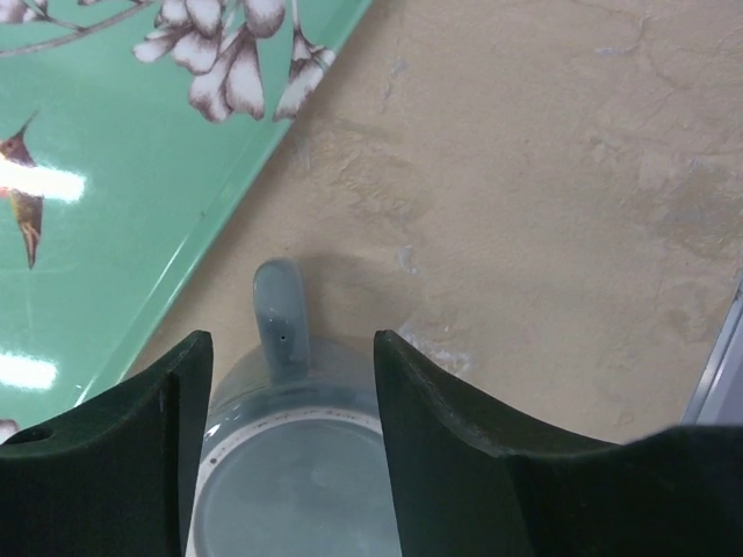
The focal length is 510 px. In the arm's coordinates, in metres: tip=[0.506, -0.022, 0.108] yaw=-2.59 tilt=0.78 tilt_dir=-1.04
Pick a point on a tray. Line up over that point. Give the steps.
Tray: at (41, 136)
Going straight down, the gripper lands at: (291, 319)
Error right in the picture ~ -0.110 m
Error up in the picture ~ 0.073 m
Picture right, in the arm's axes = (cos(yaw), sin(yaw)) = (cos(-2.59), sin(-2.59)) = (-0.852, -0.524)
Picture up, in the arm's axes = (-sin(yaw), cos(yaw)) = (0.524, -0.852)
Move = error right * picture right + error up * picture up = -0.110 * (-0.852, -0.524) + 0.073 * (0.524, -0.852) = (0.132, -0.005) m
Target = tip + move = (0.506, -0.022) + (0.132, -0.005) = (0.638, -0.027) m
Distance to move = sqrt(0.132**2 + (-0.005)**2) = 0.132 m
Lined up already (within 0.02 m)? 0.132 >= 0.02, so no
